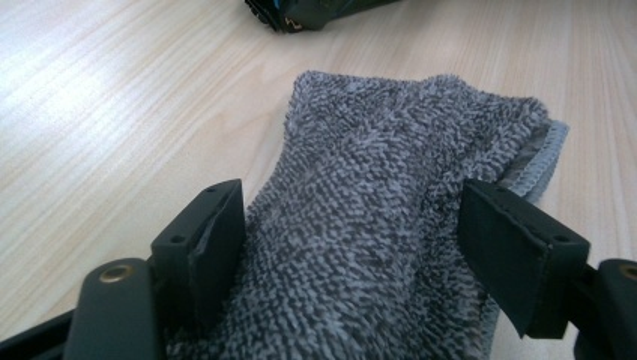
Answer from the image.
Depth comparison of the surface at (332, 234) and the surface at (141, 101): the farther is the surface at (141, 101).
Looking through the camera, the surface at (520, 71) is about 176mm away.
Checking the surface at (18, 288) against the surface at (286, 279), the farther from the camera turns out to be the surface at (18, 288).
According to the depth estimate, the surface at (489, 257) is 80mm from the camera.
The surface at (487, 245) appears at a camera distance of 81mm.
